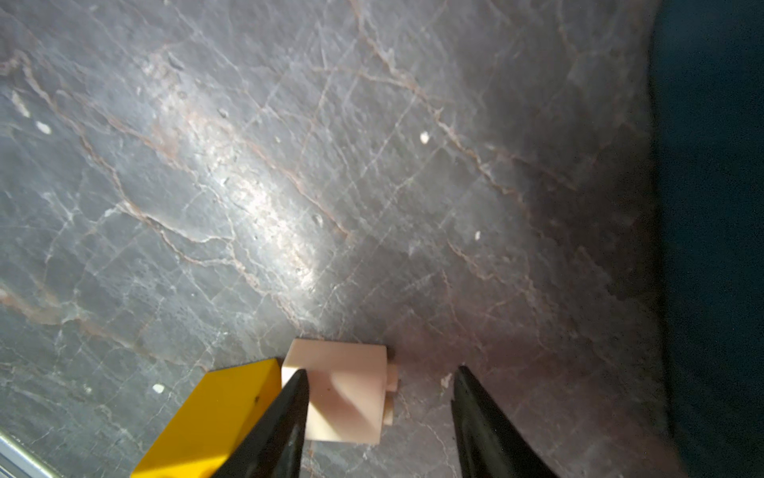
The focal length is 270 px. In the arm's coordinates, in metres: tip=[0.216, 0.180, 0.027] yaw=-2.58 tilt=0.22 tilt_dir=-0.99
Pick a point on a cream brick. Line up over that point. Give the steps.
Cream brick: at (347, 393)
Where the gripper would land: (374, 374)
Gap right in the picture ≈ -0.010 m
Gap up in the picture ≈ -0.007 m
Picture right, in the arm's axes = (cos(yaw), sin(yaw)) = (cos(-2.58), sin(-2.58)) = (-0.846, -0.533)
Picture up, in the arm's axes = (-sin(yaw), cos(yaw)) = (0.533, -0.846)
Move = gap right * picture right + gap up * picture up = -0.010 * (-0.846, -0.533) + (-0.007) * (0.533, -0.846) = (0.005, 0.011) m
Target = tip + move = (0.216, 0.180) + (0.005, 0.011) = (0.221, 0.191) m
Length of the move = sqrt(0.005^2 + 0.011^2) = 0.012 m
Already lined up (within 0.02 m)? 0.012 < 0.02, so yes
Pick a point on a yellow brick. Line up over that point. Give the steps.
Yellow brick: at (223, 413)
Where the gripper would land: (374, 374)
Gap right in the picture ≈ -0.052 m
Gap up in the picture ≈ -0.007 m
Picture right, in the arm's axes = (cos(yaw), sin(yaw)) = (cos(-2.58), sin(-2.58)) = (-0.846, -0.533)
Picture up, in the arm's axes = (-sin(yaw), cos(yaw)) = (0.533, -0.846)
Move = gap right * picture right + gap up * picture up = -0.052 * (-0.846, -0.533) + (-0.007) * (0.533, -0.846) = (0.040, 0.034) m
Target = tip + move = (0.216, 0.180) + (0.040, 0.034) = (0.256, 0.214) m
Length of the move = sqrt(0.040^2 + 0.034^2) = 0.052 m
Already lined up (within 0.02 m)? 0.052 >= 0.02, so no
